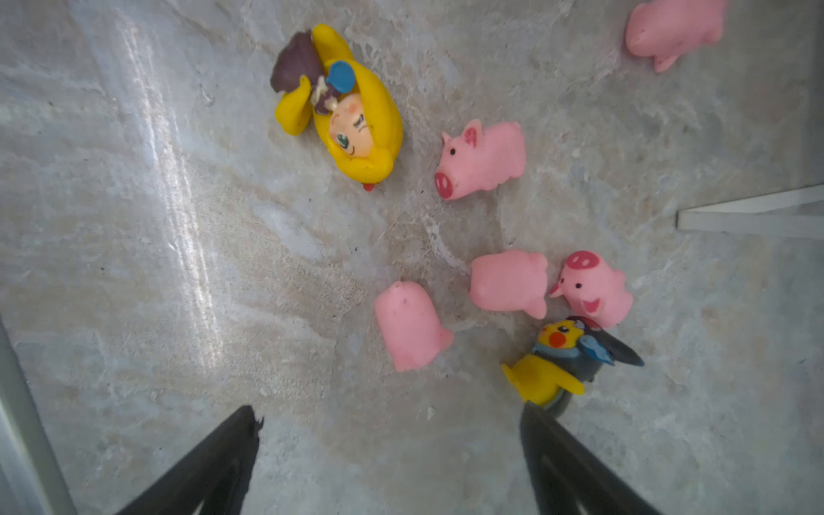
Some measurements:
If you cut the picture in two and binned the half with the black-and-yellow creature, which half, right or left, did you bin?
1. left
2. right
2. right
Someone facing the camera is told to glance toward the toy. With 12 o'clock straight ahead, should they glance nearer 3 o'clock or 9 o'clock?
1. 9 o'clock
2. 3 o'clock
1. 9 o'clock
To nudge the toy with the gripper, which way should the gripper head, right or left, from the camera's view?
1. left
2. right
2. right
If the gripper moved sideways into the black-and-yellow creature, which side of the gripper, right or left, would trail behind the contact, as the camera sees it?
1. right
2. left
2. left
